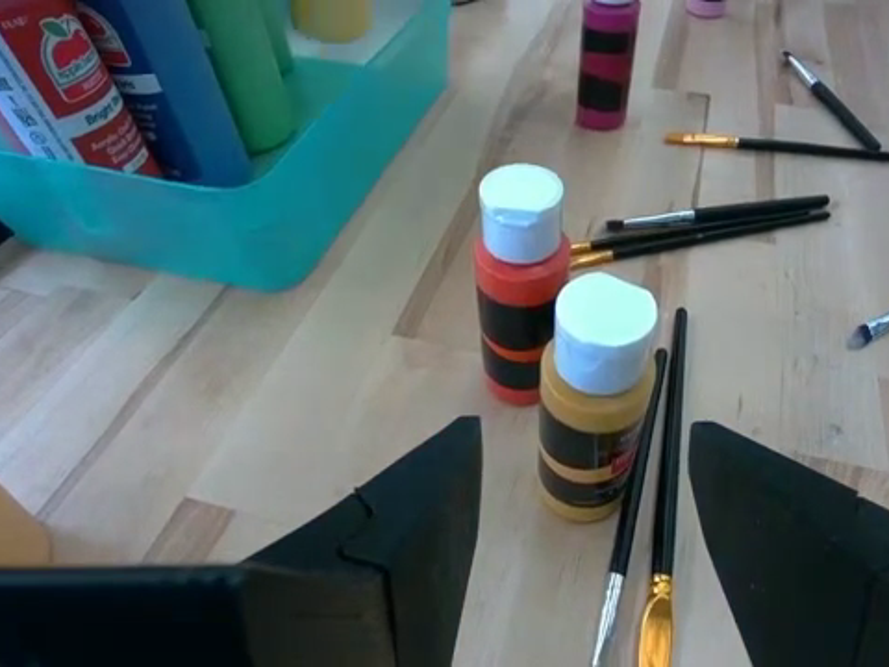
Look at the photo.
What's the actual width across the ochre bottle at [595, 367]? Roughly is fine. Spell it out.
three centimetres
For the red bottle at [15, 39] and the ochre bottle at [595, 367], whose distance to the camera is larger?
the red bottle
